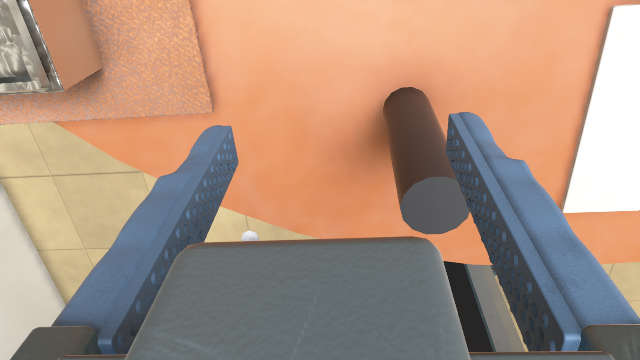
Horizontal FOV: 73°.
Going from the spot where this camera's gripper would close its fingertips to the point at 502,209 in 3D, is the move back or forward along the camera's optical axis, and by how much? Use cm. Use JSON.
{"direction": "back", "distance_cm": 6.1}

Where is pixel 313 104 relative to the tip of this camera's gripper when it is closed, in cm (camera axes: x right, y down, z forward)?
(-1.3, -5.5, 24.1)

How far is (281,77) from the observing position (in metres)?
0.397

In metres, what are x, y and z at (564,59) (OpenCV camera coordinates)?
(0.211, -0.104, 0.375)

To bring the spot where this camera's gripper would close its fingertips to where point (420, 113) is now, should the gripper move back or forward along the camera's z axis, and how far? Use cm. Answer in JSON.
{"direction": "forward", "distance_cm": 17.4}

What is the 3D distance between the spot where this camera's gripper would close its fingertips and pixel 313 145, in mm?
264

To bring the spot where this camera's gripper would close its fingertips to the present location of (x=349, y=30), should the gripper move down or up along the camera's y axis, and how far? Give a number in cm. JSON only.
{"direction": "up", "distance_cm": 11.2}

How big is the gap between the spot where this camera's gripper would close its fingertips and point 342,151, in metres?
0.266

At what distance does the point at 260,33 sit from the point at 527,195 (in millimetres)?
316

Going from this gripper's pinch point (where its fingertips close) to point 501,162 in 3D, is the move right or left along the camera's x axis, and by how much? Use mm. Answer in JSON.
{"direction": "right", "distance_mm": 44}

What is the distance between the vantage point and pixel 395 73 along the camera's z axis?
0.390 metres

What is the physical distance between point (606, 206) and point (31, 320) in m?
1.745

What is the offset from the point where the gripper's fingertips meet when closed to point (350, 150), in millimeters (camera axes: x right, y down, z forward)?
(23, -14, 264)

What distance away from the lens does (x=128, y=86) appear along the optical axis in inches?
15.76

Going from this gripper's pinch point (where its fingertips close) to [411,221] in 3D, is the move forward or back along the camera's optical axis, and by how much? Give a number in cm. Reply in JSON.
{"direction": "forward", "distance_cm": 10.9}

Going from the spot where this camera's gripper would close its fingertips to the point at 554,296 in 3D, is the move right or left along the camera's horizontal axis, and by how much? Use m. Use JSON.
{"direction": "right", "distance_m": 0.037}

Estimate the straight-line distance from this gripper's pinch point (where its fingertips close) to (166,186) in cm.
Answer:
6.8

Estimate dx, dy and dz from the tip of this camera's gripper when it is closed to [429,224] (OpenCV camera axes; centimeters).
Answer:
(6.2, 4.4, 10.9)

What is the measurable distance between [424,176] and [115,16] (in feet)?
0.959

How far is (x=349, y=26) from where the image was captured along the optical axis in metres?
0.371
